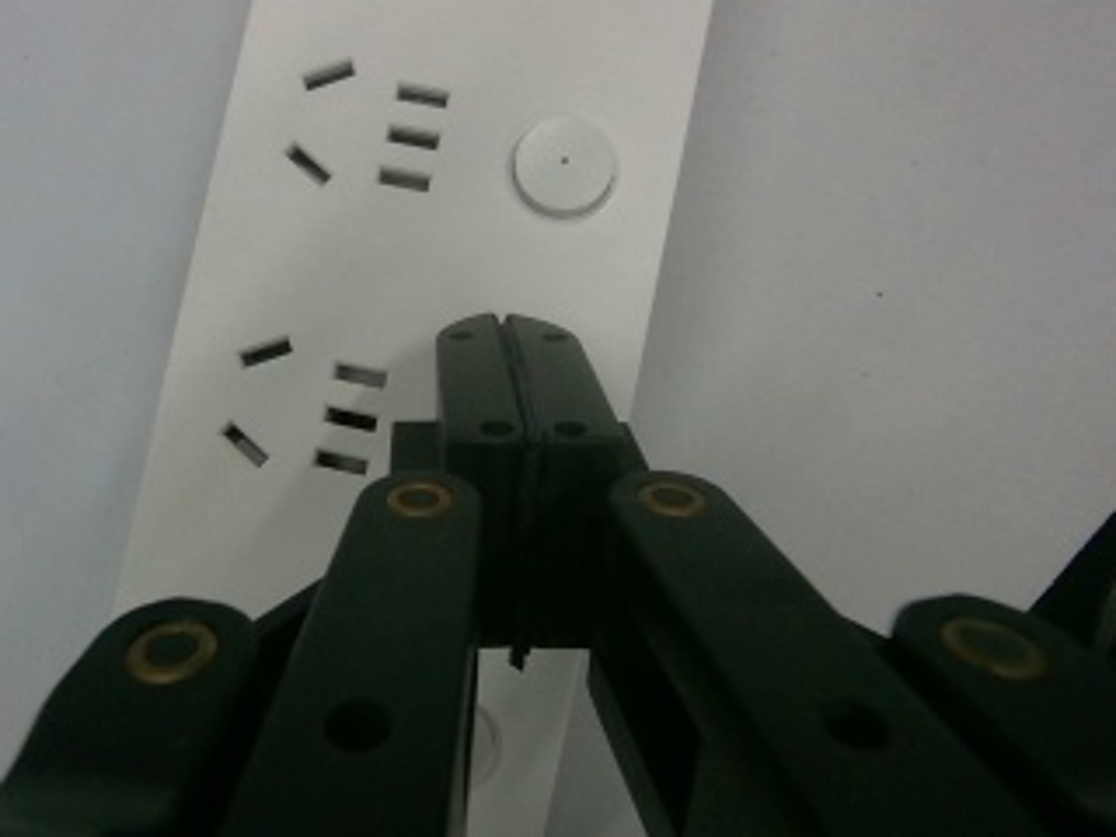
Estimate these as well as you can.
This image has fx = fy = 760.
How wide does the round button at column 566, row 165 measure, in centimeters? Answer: 1.5
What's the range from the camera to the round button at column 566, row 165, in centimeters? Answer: 11.2
